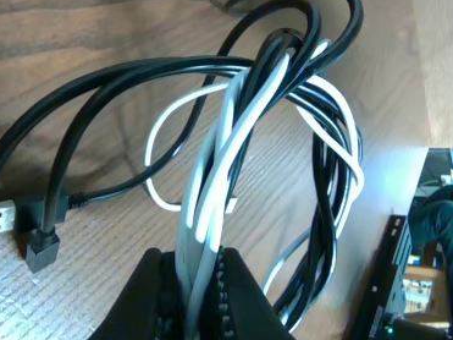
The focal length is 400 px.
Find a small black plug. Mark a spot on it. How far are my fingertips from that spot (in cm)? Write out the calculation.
Where the fingertips would meet: at (189, 271), depth ≈ 9.5 cm
Small black plug: at (45, 241), depth ≈ 15.7 cm
Forward = object depth - fingertip depth = 15.7 - 9.5 = 6.2 cm
Right of the fingertips ≈ -5.7 cm
Down from the fingertips ≈ 1.0 cm
Total distance = √(forward² + right² + down²) = √(6.2² + (-5.7)² + 1.0²) = 8.5 cm
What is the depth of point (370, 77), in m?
0.539
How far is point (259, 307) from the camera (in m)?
0.067
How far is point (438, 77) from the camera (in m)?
0.820
